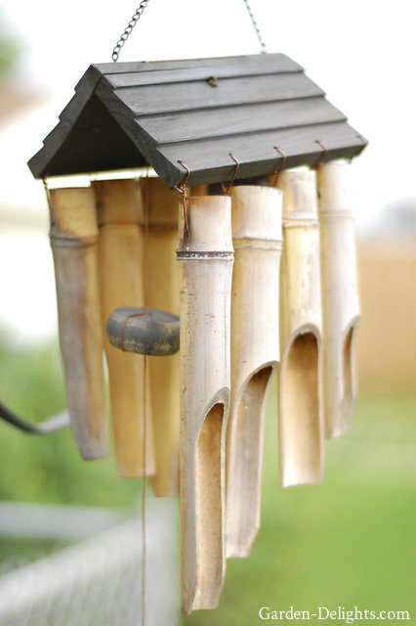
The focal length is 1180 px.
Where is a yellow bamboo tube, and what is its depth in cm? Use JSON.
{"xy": [204, 395], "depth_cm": 66.9}
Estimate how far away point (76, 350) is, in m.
0.797
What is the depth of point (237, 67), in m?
0.800
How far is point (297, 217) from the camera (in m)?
0.774
